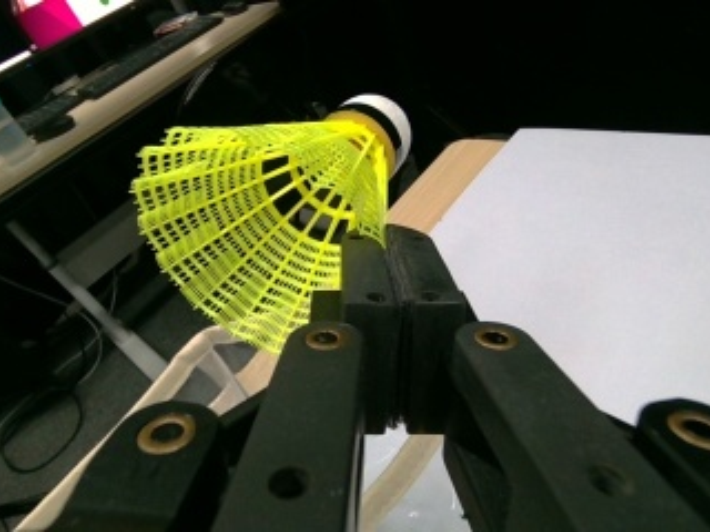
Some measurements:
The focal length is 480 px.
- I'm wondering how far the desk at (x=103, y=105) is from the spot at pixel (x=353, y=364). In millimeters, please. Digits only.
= 1269
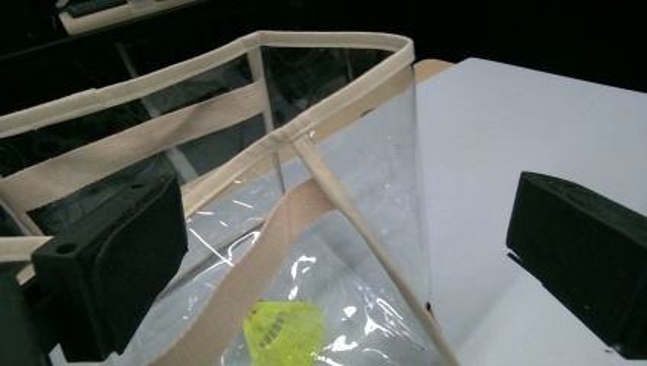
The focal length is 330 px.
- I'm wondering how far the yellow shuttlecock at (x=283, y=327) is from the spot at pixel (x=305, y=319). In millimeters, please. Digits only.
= 21
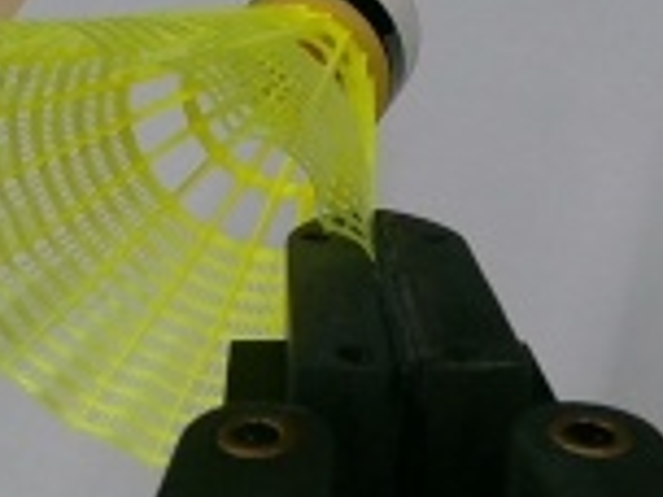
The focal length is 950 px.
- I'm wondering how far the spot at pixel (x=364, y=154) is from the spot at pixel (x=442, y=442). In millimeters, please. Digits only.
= 49
